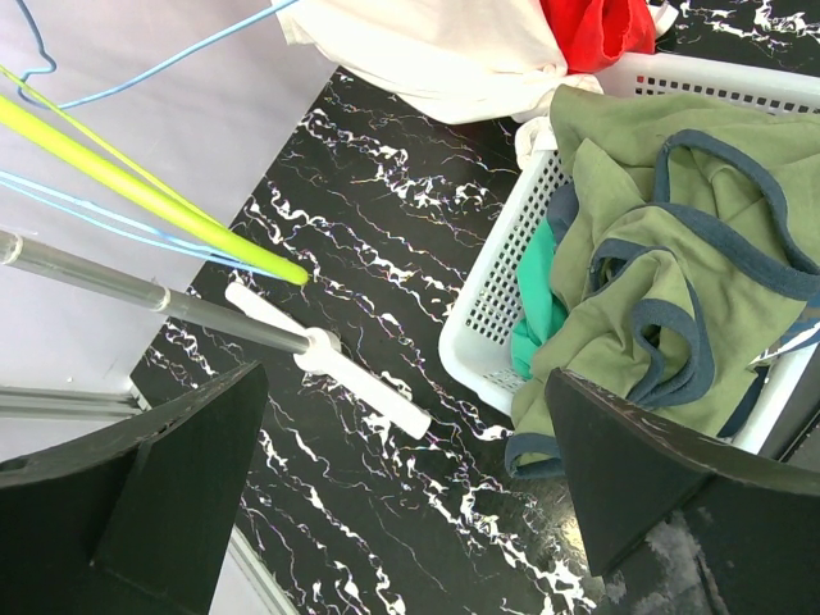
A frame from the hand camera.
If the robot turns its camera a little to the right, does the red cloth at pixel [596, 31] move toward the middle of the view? yes
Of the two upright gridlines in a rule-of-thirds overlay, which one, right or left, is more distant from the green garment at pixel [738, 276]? left
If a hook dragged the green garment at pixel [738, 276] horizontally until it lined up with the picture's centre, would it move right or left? left
